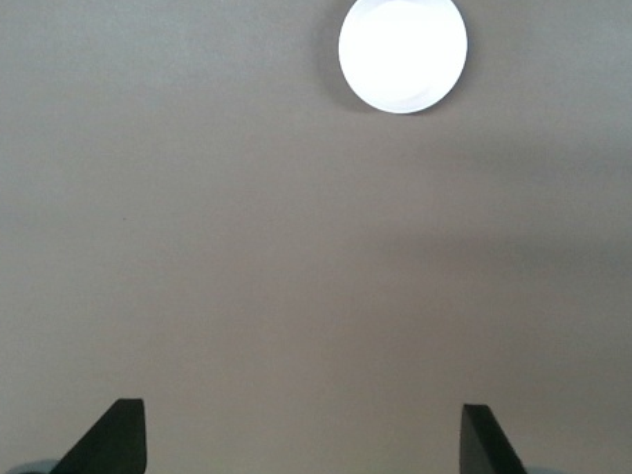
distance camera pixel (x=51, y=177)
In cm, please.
60.1 centimeters
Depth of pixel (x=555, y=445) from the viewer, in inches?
25.4 inches
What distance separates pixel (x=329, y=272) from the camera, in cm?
60.7 centimeters
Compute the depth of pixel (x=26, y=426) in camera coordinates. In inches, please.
27.3 inches
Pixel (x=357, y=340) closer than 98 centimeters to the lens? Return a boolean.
true
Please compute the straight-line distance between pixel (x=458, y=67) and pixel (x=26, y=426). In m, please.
0.674 meters
